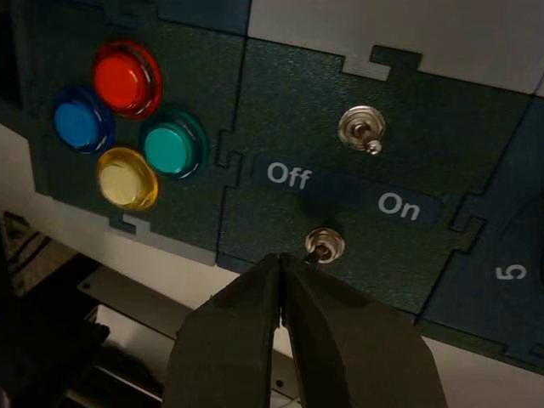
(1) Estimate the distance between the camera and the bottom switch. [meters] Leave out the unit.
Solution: 0.157
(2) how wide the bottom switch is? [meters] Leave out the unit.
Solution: 0.018
